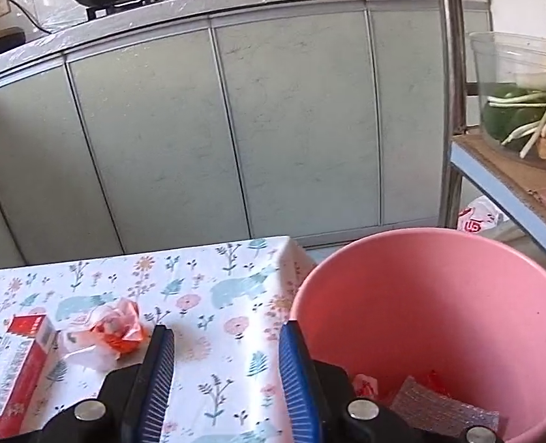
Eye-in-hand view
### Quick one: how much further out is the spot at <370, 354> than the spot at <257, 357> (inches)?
About 3.7 inches.

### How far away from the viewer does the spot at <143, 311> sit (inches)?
The spot at <143, 311> sits about 14.3 inches away.

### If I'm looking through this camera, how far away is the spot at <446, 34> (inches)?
20.4 inches.

